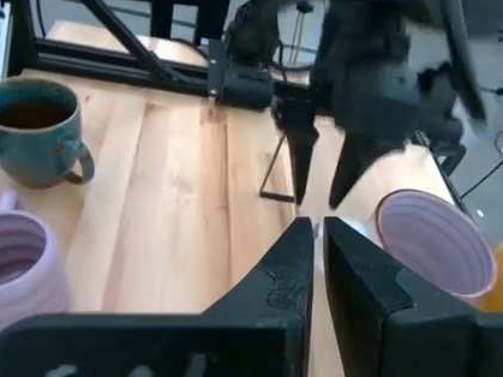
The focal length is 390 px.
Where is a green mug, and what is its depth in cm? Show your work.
Location: (27, 107)
Opposite edges: (20, 77), (46, 187)
Size in the image = √((46 - 20)² + (187 - 77)²) = 113 px
Actual size ≈ 13.2 cm
Depth = focal length × actual size / size in the image = 390 × 13.2 / 113 = 45.6 cm
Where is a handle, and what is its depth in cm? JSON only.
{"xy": [72, 148], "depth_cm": 42.7}
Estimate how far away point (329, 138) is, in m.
0.71
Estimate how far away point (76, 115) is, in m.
0.44
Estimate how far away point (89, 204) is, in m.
0.49
